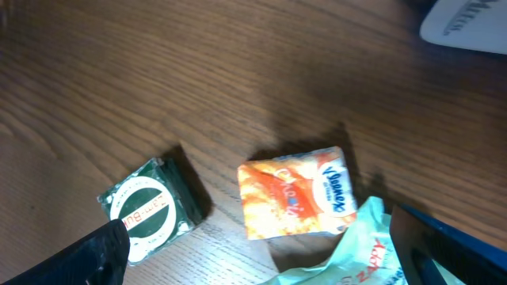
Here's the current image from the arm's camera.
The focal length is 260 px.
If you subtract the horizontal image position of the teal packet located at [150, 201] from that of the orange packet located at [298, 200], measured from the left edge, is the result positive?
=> yes
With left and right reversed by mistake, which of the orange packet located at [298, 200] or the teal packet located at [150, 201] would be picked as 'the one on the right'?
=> the teal packet
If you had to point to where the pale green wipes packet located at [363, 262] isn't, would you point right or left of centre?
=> left
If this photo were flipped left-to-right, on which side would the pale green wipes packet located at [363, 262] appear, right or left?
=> left
